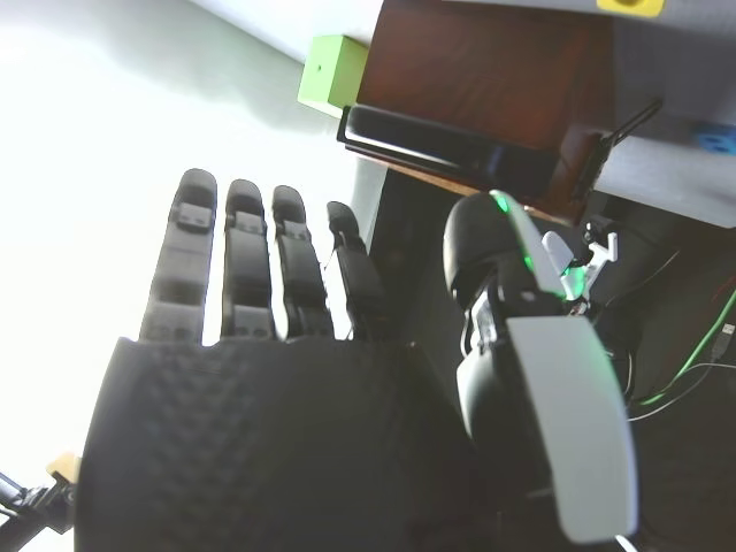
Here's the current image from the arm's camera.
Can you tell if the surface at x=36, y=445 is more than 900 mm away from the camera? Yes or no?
no
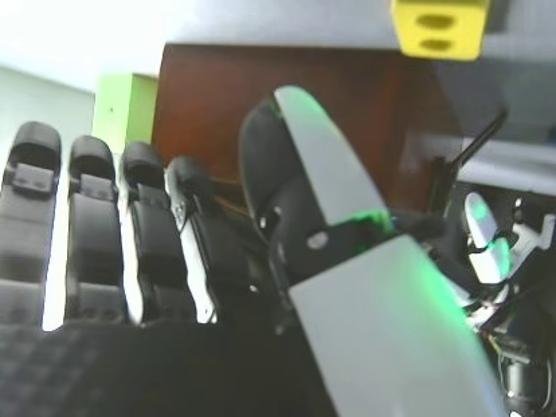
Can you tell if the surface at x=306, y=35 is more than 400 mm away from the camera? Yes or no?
no
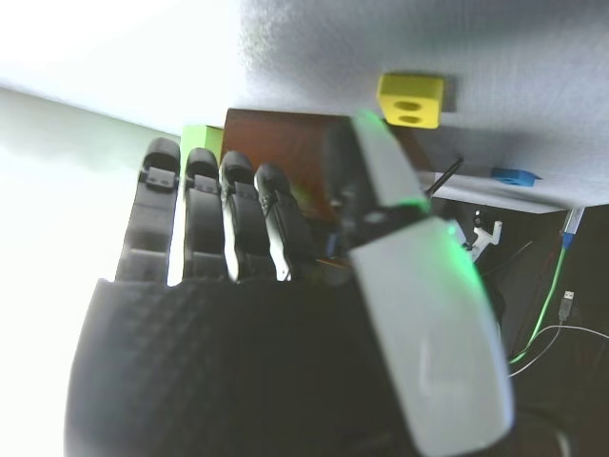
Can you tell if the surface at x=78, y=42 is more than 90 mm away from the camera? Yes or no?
yes
